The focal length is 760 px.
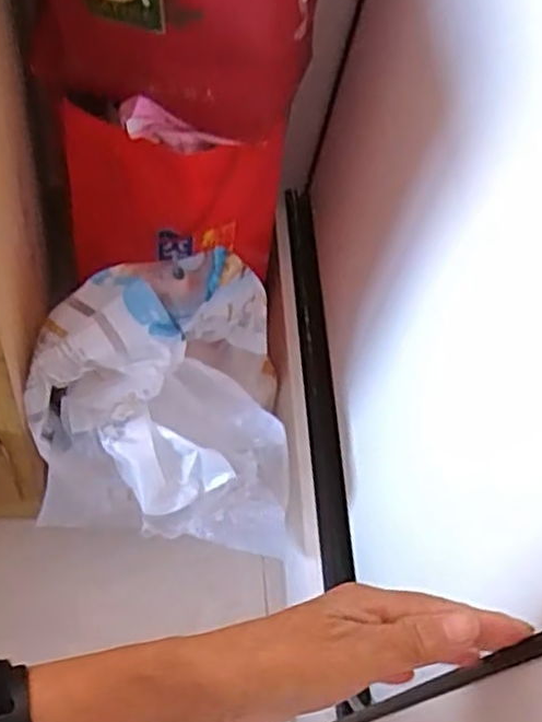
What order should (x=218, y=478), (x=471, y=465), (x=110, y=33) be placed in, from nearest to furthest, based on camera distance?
(x=110, y=33), (x=218, y=478), (x=471, y=465)

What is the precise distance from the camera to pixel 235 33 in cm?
65.9

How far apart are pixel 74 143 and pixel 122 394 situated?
24.7 cm

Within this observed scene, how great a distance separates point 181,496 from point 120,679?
0.431 meters

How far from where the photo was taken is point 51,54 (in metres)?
0.693

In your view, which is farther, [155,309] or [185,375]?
[185,375]

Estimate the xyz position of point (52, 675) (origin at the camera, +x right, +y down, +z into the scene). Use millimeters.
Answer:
(-98, 141, 324)

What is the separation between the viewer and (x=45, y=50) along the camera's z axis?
69.5 cm

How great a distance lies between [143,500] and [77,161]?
34.2 cm

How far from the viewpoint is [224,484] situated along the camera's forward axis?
734 millimetres

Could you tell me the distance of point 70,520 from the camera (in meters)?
0.778

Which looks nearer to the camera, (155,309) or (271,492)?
(155,309)

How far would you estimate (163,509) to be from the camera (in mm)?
740

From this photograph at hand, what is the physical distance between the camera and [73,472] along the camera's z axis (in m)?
0.760

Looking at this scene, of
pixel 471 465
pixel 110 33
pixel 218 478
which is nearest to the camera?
pixel 110 33

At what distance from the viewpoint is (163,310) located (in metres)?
0.691

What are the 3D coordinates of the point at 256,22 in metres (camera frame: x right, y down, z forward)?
(-0.017, -0.277, 0.656)

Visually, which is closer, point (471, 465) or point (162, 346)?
point (162, 346)

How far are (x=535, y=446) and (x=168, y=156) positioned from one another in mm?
701

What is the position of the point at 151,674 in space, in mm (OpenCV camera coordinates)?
(-52, 136, 318)

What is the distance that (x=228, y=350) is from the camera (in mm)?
847

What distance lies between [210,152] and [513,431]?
654mm

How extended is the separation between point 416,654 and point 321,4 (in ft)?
2.405
